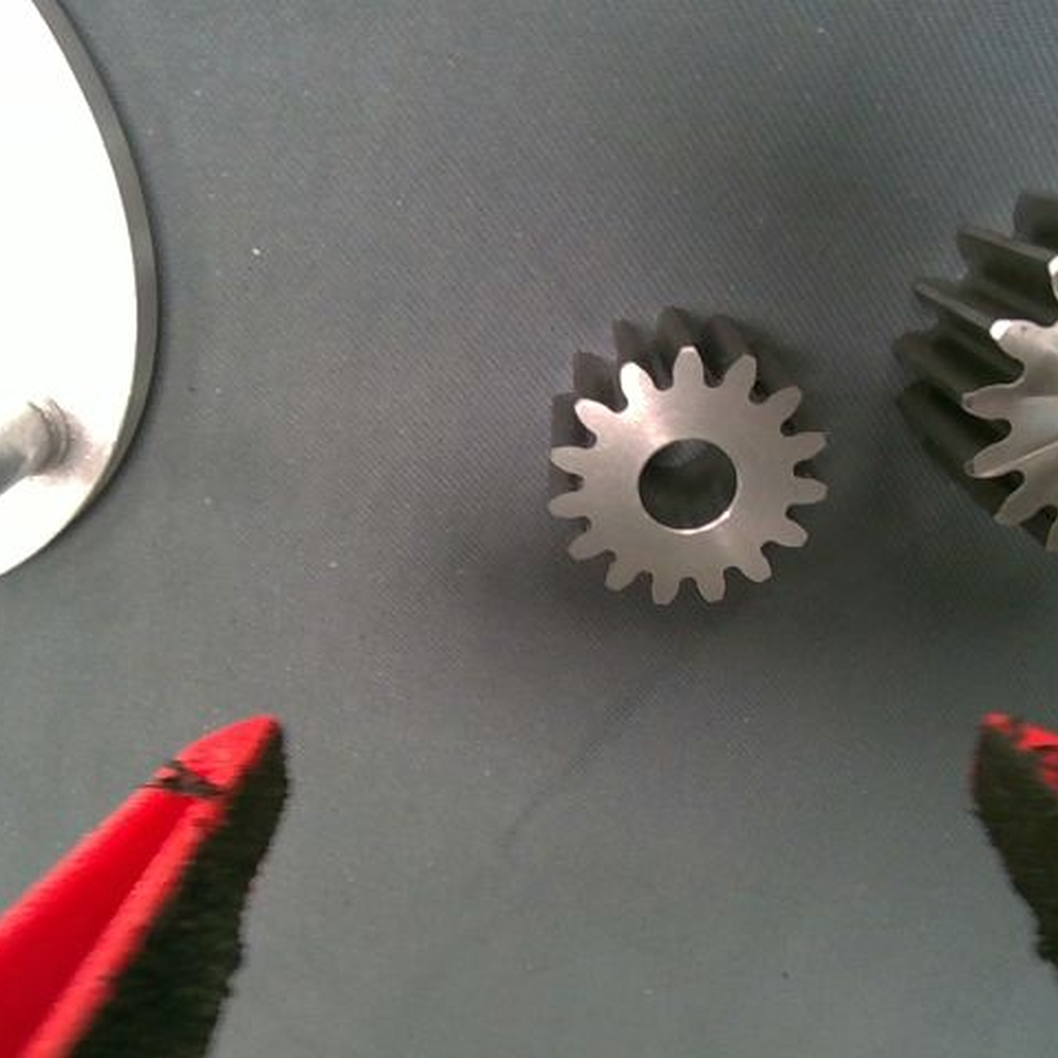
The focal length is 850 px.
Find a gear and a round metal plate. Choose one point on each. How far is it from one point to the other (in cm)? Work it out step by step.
Gear: pixel (642, 419), depth ≈ 12.4 cm
Round metal plate: pixel (1, 287), depth ≈ 13.1 cm
Gap across the image ≈ 10.2 cm
Depth gap = 13.1 - 12.4 = 0.7 cm
Total distance = sqrt(gap across the image^2 + depth gap^2) = sqrt(10.2^2 + 0.7^2) = 10.2 cm
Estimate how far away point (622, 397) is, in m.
0.126
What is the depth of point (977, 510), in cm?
15.6
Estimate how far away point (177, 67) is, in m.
0.124
